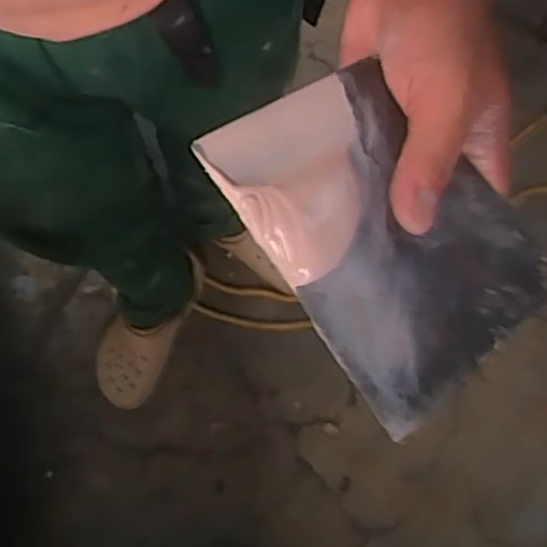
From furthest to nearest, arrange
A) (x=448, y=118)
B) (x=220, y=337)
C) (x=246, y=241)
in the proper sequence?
(x=220, y=337) → (x=246, y=241) → (x=448, y=118)

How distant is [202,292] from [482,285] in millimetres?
1013

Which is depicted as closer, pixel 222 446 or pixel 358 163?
pixel 358 163

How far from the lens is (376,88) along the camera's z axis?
1.014 ft

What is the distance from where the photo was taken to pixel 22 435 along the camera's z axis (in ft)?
4.19

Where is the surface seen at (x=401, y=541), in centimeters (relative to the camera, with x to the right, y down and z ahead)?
(21.6, 44.8, 124.8)

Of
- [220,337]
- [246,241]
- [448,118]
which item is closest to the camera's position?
[448,118]

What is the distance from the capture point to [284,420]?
1.28 meters

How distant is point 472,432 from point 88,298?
714mm

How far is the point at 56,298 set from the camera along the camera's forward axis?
52.29 inches

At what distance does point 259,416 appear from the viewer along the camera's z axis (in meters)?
1.26

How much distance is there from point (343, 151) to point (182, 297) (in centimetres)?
94.8

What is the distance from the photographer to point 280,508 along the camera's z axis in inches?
50.14

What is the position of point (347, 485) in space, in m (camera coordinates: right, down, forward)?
(0.127, 0.362, 1.268)

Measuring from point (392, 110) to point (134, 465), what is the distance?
112.4 centimetres

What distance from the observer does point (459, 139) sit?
0.942 feet

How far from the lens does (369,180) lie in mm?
299

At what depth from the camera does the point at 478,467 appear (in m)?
1.23

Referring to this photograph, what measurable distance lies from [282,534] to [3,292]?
2.152 ft

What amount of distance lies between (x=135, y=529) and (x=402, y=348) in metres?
1.12

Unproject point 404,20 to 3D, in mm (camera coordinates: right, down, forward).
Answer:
(53, -102, 283)

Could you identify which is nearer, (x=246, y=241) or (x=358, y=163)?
(x=358, y=163)
